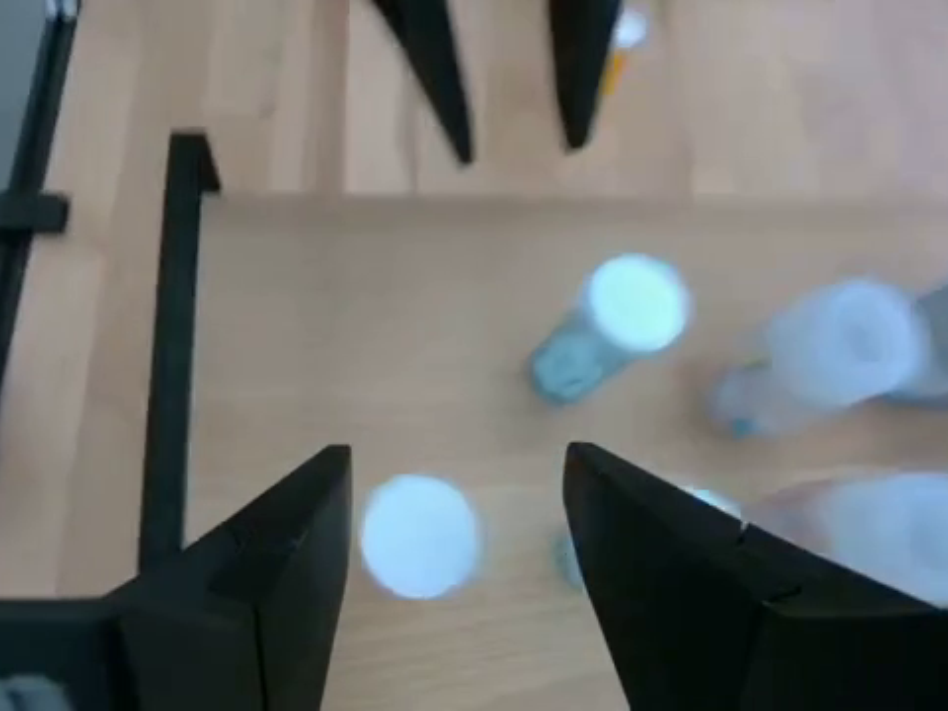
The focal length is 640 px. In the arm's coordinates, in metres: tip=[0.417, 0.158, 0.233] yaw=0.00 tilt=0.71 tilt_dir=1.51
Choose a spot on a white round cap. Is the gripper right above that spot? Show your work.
White round cap: pixel (421, 526)
Going straight down, the gripper lands at: (437, 495)
Error right in the picture ~ -0.004 m
Error up in the picture ~ -0.007 m
Picture right, in the arm's axes = (cos(yaw), sin(yaw)) = (cos(0.00), sin(0.00)) = (1.000, 0.000)
Picture up, in the arm's axes = (-sin(yaw), cos(yaw)) = (0.000, 1.000)
Move = error right * picture right + error up * picture up = -0.004 * (1.000, 0.000) + (-0.007) * (0.000, 1.000) = (-0.004, -0.007) m
New position = tip + move = (0.417, 0.158) + (-0.004, -0.007) = (0.413, 0.151) m
Distance to move = sqrt((-0.004)**2 + (-0.007)**2) = 0.008 m
Lined up (within 0.02 m)? 0.008 < 0.02, so yes
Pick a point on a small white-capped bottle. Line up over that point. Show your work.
Small white-capped bottle: pixel (627, 318)
Going straight down, the gripper lands at: (437, 495)
Error right in the picture ~ 0.050 m
Error up in the picture ~ 0.046 m
Picture right, in the arm's axes = (cos(yaw), sin(yaw)) = (cos(0.00), sin(0.00)) = (1.000, 0.000)
Picture up, in the arm's axes = (-sin(yaw), cos(yaw)) = (0.000, 1.000)
Move = error right * picture right + error up * picture up = 0.050 * (1.000, 0.000) + 0.046 * (0.000, 1.000) = (0.050, 0.046) m
New position = tip + move = (0.417, 0.158) + (0.050, 0.046) = (0.467, 0.204) m
Distance to move = sqrt(0.050**2 + 0.046**2) = 0.068 m
Already lined up (within 0.02 m)? 0.068 >= 0.02, so no
